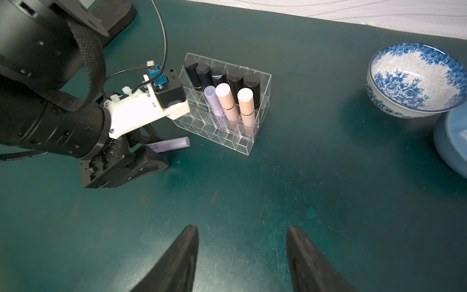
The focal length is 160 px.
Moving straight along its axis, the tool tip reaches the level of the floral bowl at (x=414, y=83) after 8.3 inches.
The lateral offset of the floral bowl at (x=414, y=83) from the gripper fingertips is 11.0 inches right.
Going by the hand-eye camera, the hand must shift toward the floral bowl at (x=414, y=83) up.
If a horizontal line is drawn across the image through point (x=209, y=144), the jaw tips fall below it.
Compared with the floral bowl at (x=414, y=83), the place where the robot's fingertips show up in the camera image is lower.
